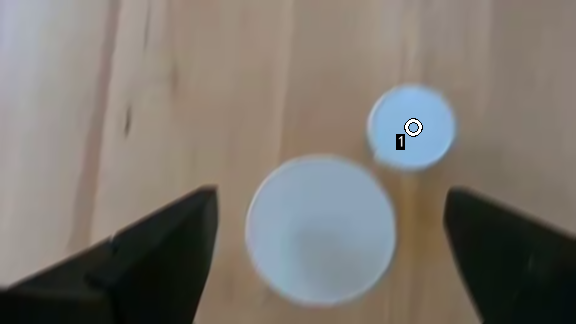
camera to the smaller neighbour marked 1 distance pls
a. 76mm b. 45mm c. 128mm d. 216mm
c

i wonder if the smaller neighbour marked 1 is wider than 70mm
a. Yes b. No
b

